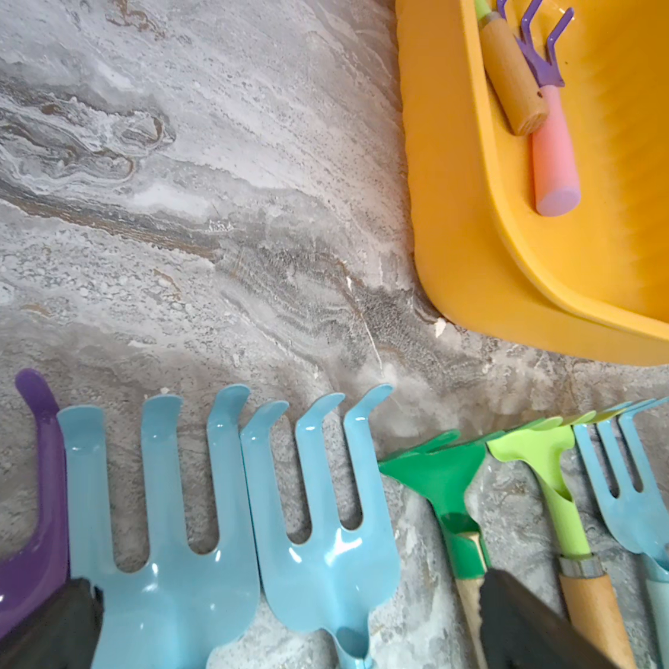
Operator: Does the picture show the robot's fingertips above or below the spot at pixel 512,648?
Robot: The robot's fingertips appear above the spot at pixel 512,648 in the picture.
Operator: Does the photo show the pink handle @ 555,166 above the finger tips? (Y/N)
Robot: Y.
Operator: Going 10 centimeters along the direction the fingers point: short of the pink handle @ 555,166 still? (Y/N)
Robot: Y
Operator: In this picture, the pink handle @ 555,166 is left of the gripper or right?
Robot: Going by the photo, right.
